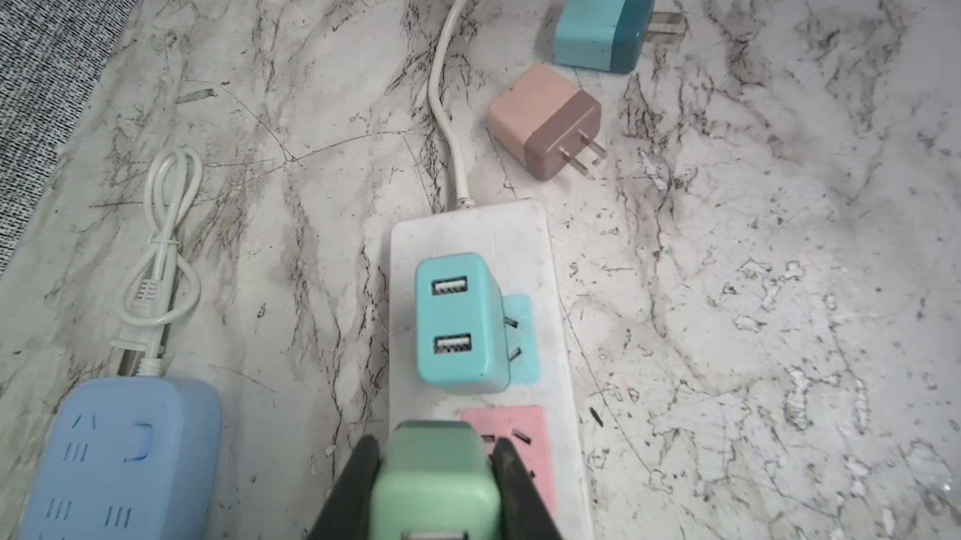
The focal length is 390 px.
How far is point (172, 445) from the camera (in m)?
0.190
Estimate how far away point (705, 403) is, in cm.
16.0
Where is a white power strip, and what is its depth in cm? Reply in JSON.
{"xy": [503, 231], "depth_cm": 17.6}
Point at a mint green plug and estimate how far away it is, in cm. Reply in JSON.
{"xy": [436, 494], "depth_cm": 7.0}
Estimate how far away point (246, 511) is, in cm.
19.6
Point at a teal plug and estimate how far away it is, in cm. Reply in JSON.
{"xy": [608, 16], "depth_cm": 20.4}
